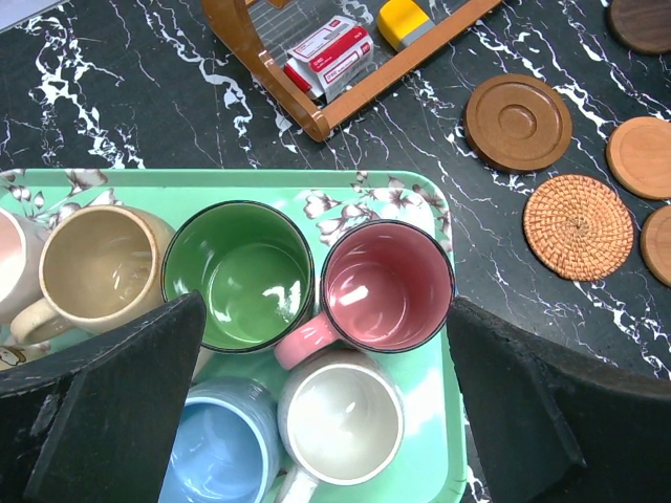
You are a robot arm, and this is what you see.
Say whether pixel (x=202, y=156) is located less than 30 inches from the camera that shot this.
Yes.
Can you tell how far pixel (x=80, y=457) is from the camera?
3.0 inches.
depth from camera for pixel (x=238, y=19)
14.0 inches.
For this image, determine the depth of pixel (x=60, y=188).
15.5 inches.
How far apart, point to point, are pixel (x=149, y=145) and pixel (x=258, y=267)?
6.8 inches.
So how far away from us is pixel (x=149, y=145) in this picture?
16.1 inches.
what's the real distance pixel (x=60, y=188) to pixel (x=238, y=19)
9.1 inches.
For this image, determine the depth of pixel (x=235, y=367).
14.2 inches.
